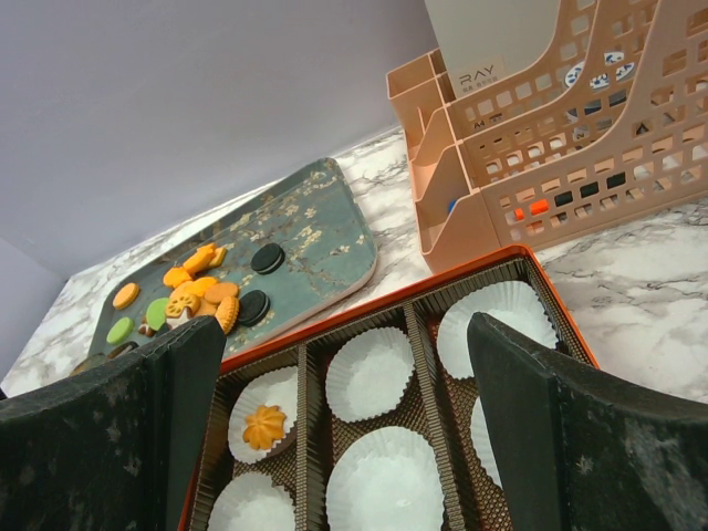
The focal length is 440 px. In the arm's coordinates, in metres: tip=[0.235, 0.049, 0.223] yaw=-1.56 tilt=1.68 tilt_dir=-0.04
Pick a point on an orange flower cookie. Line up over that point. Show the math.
Orange flower cookie: pixel (263, 430)
Going straight down, the gripper lands at: (496, 508)
Gap right in the image ≈ -0.189 m
Gap up in the image ≈ 0.090 m
Image right, in the arm's axes = (cos(yaw), sin(yaw)) = (cos(-1.56), sin(-1.56)) = (0.011, -1.000)
Image up, in the arm's axes = (-sin(yaw), cos(yaw)) = (1.000, 0.011)
Move = gap right × image right + gap up × image up = -0.189 × (0.011, -1.000) + 0.090 × (1.000, 0.011) = (0.088, 0.190) m
New position = tip + move = (0.235, 0.049) + (0.088, 0.190) = (0.323, 0.239) m
Distance to move = √(0.088² + 0.190²) = 0.209 m
Lined up to begin with (within 0.02 m)? 0.209 ≥ 0.02, so no
